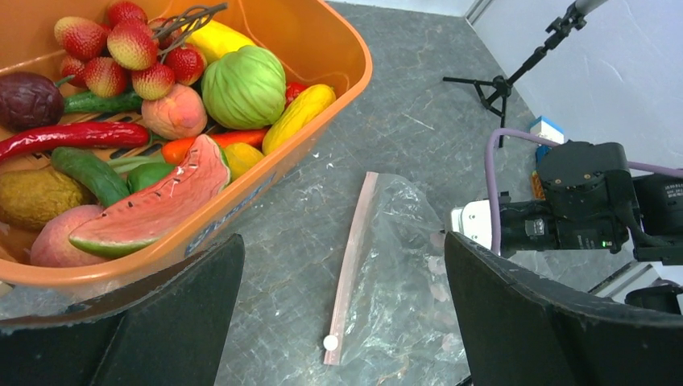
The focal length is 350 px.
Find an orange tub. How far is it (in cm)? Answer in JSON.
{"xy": [300, 28], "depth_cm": 43.2}
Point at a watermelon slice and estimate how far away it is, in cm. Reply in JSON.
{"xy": [138, 220], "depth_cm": 26.5}
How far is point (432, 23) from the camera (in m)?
0.83
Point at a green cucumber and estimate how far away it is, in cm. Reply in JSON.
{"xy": [74, 161], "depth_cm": 30.4}
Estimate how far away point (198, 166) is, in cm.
31.8
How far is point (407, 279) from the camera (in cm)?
47.1
